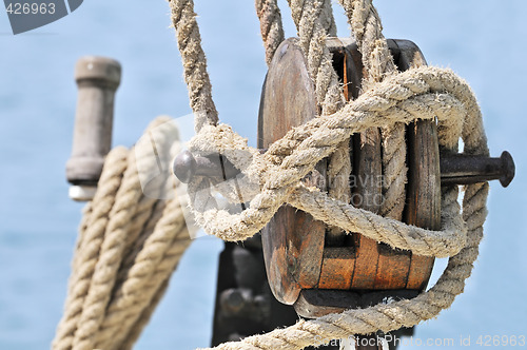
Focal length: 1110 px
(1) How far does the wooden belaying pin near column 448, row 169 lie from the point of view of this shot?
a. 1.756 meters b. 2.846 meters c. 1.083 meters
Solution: c
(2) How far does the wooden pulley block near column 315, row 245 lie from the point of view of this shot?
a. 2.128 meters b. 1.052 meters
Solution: b
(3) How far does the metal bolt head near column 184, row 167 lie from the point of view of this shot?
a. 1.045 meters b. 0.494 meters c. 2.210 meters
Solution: a
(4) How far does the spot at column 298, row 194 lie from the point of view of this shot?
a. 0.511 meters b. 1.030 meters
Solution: b
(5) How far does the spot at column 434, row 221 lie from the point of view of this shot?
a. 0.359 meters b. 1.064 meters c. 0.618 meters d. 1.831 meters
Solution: b
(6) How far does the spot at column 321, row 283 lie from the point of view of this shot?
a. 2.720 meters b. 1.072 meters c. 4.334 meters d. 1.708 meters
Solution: b
